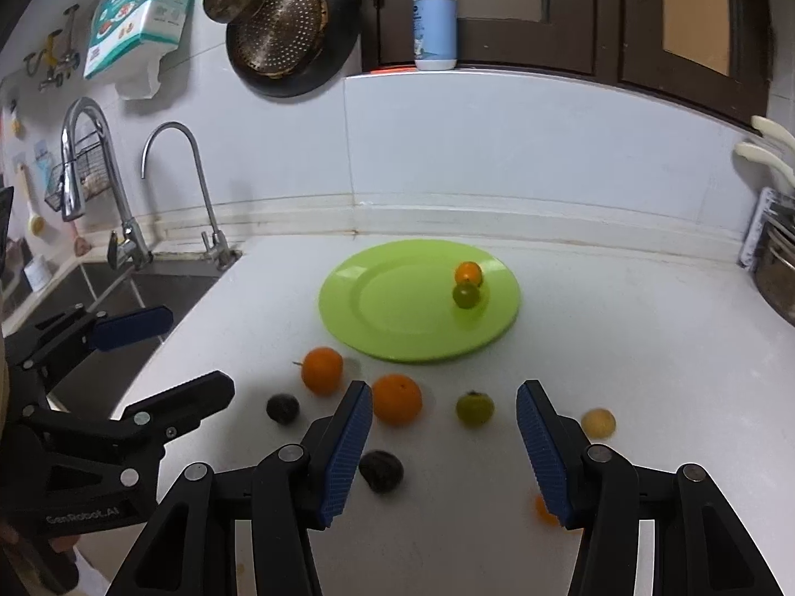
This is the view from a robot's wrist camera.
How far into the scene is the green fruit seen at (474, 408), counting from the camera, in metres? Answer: 0.240 metres.
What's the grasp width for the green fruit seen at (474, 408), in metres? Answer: 0.028 metres.
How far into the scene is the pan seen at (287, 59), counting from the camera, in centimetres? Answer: 33.8 centimetres.
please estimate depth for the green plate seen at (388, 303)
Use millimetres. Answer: 368 millimetres.
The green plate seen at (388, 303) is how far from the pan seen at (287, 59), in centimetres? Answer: 35.9 centimetres.
